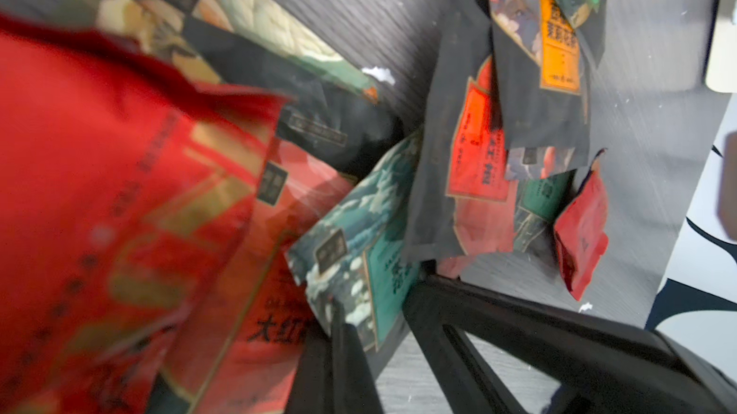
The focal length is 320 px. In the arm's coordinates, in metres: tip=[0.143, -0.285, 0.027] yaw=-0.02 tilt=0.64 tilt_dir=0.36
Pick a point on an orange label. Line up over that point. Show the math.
Orange label: pixel (480, 154)
Where the gripper would land: (298, 317)
Gap right in the image ~ 0.064 m
Gap up in the image ~ 0.048 m
Image right, in the arm's axes = (cos(yaw), sin(yaw)) = (cos(-0.02), sin(-0.02)) = (1.000, -0.020)
Image up, in the arm's axes = (-sin(yaw), cos(yaw)) = (0.020, 1.000)
Move = gap right * image right + gap up * image up = 0.064 * (1.000, -0.020) + 0.048 * (0.020, 1.000) = (0.065, 0.047) m
Target = tip + move = (0.143, -0.285) + (0.065, 0.047) = (0.208, -0.238) m
Distance to move = sqrt(0.065**2 + 0.047**2) = 0.080 m
Lined up before moving (within 0.02 m)? 0.080 >= 0.02, so no
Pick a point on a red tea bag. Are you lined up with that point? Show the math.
Red tea bag: pixel (581, 239)
Where the gripper would land: (298, 317)
Gap right in the image ~ 0.196 m
Gap up in the image ~ -0.020 m (measured in the arm's xy plane; from this camera angle, the point appears above the landing spot)
Image right, in the arm's axes = (cos(yaw), sin(yaw)) = (cos(-0.02), sin(-0.02)) = (1.000, -0.020)
Image up, in the arm's axes = (-sin(yaw), cos(yaw)) = (0.020, 1.000)
Move = gap right * image right + gap up * image up = 0.196 * (1.000, -0.020) + (-0.020) * (0.020, 1.000) = (0.196, -0.024) m
Target = tip + move = (0.143, -0.285) + (0.196, -0.024) = (0.339, -0.309) m
Distance to move = sqrt(0.196**2 + (-0.024)**2) = 0.197 m
Lined up (within 0.02 m)? 0.197 >= 0.02, so no
